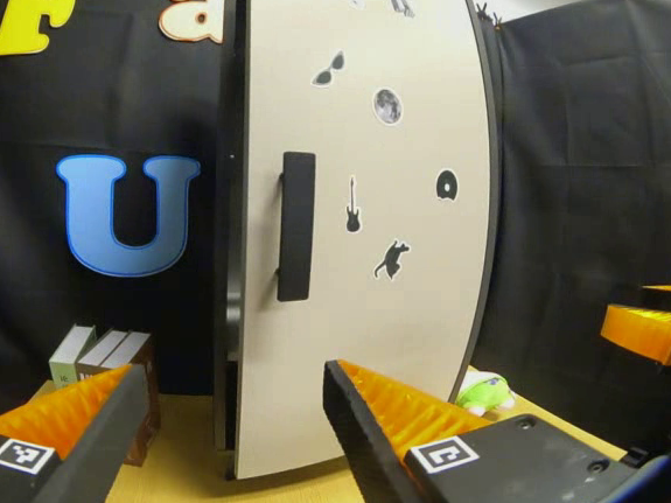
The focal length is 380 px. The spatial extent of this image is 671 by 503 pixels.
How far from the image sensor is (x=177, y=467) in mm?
540

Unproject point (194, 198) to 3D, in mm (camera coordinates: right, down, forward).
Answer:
(-317, -132, 791)

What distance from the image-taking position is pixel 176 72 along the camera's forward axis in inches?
28.12

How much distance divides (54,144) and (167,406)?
74.4 cm

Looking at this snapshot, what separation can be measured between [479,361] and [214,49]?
150.6 cm

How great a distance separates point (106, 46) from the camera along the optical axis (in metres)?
0.619

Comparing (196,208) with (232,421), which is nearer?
(232,421)

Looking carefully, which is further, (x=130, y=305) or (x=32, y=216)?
(x=130, y=305)

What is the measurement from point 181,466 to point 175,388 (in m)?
0.339

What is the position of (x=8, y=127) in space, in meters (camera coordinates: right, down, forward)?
(-0.710, -0.292, 0.545)

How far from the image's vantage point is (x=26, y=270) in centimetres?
63.2

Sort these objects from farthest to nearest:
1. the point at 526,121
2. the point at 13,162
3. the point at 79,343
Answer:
1. the point at 526,121
2. the point at 13,162
3. the point at 79,343

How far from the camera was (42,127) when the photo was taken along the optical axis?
0.589 meters

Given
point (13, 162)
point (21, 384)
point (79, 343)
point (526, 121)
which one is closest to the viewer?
point (79, 343)

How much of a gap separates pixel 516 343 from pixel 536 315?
153 millimetres

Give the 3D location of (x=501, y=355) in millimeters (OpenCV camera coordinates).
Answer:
(713, 503, 1413)

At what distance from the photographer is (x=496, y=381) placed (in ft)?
2.569

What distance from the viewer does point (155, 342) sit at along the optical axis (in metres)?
0.809

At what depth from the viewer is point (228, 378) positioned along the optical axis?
1.533ft

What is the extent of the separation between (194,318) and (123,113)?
0.576 m

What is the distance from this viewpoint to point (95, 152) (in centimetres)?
66.5

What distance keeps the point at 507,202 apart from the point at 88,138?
132.7cm

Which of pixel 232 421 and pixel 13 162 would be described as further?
pixel 13 162
